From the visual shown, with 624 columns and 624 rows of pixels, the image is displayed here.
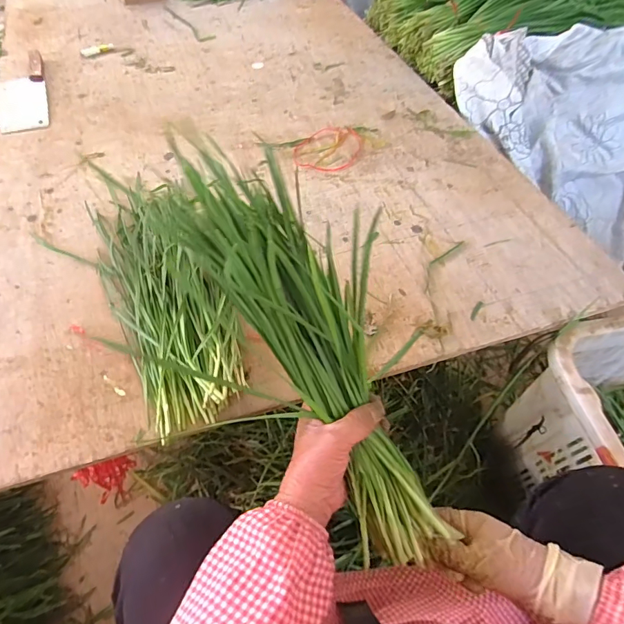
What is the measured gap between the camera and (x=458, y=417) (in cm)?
84.4

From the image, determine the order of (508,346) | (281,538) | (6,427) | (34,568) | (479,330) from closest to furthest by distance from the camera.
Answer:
(281,538)
(6,427)
(479,330)
(34,568)
(508,346)

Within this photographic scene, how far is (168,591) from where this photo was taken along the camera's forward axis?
1.085ft

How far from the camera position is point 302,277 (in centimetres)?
37.3

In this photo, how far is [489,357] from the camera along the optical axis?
103.9 centimetres

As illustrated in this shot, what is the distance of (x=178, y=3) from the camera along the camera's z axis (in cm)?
113.3

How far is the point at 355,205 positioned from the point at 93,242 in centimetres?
42.3

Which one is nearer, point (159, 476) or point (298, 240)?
point (298, 240)

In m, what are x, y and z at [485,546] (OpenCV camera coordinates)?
(0.149, 0.204, 0.389)

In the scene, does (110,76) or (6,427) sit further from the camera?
(110,76)

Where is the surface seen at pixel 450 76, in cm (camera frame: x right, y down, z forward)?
(28.7, -49.3, 91.7)

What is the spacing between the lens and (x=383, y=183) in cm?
76.5

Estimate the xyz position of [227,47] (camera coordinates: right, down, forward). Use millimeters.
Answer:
(-207, -646, 1019)

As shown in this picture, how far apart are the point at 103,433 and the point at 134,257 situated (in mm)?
246

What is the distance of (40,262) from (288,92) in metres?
0.626

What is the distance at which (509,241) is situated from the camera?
693 mm

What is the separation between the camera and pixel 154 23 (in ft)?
3.517

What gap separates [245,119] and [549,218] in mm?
588

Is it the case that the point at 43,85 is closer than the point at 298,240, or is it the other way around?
the point at 298,240

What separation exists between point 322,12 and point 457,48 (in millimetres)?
477

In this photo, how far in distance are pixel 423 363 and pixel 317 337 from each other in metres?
0.235

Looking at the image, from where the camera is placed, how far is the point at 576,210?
1.070 metres

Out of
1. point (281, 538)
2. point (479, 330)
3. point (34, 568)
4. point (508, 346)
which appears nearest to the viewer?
point (281, 538)
